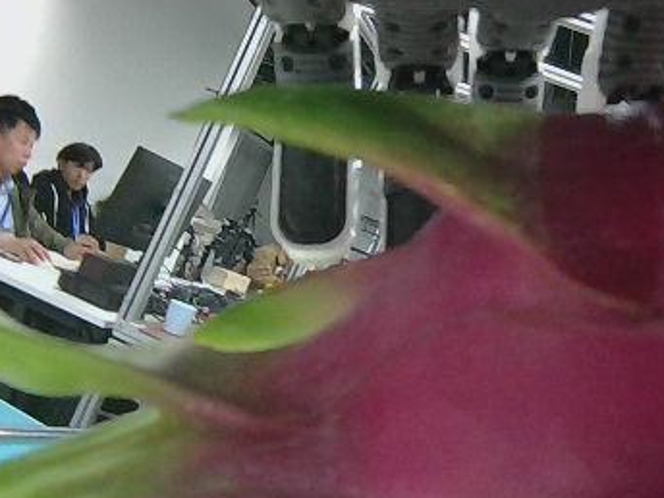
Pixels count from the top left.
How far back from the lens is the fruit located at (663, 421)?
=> It's 9.0cm away.
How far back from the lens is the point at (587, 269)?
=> It's 9.8cm away.
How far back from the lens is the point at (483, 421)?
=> It's 9.7cm away.
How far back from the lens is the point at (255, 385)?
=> It's 12.0cm away.
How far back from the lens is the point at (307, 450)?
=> It's 11.1cm away.
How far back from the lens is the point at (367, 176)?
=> It's 18.6cm away.
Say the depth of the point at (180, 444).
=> The depth is 11.9cm.
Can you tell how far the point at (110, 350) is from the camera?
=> Maybe 13.5cm.
